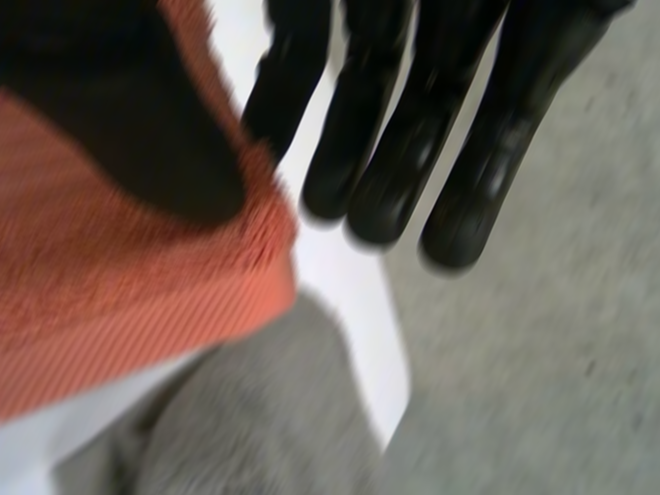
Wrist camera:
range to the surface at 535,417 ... 58.0 centimetres
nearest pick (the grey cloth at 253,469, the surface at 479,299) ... the grey cloth at 253,469
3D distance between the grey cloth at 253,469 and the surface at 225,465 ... 1.0 centimetres
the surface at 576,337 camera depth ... 54.9 centimetres
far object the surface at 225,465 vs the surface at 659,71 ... the surface at 659,71
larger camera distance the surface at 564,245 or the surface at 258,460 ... the surface at 564,245
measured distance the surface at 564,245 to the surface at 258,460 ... 48.0 centimetres
